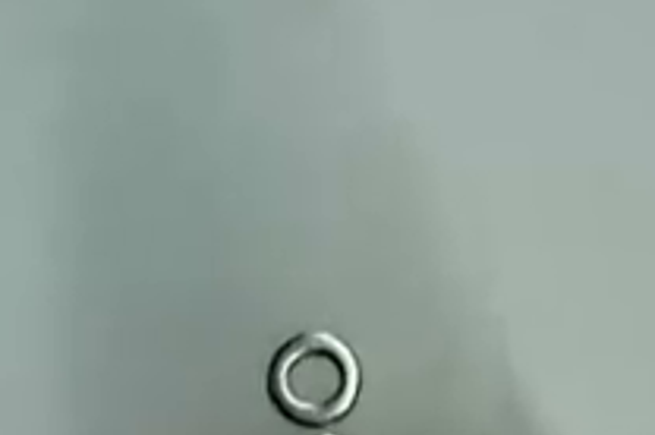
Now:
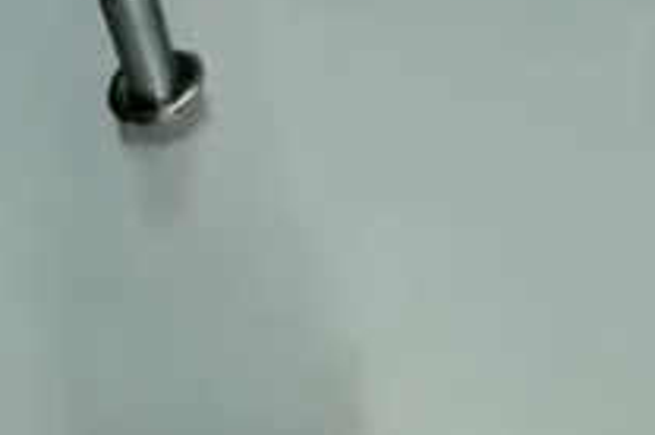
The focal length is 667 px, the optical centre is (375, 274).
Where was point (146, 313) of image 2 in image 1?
[272, 97]
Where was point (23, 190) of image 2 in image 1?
out of view
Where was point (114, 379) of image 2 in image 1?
[224, 173]
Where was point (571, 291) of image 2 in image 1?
out of view
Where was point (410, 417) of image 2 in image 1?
[607, 247]
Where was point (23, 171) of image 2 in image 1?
out of view
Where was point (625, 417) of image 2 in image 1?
out of view
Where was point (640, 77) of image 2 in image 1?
out of view
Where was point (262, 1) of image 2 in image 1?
out of view
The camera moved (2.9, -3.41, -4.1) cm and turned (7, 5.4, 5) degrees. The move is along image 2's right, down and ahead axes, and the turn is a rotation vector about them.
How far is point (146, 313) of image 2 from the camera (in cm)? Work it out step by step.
Match in image 1: (272, 97)
Lens distortion: too large to triangulate
Estimated depth ≈ 20.3 cm
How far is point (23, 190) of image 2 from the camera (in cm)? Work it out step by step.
Match in image 1: out of view, so can't triangulate
Estimated depth ≈ 22.3 cm
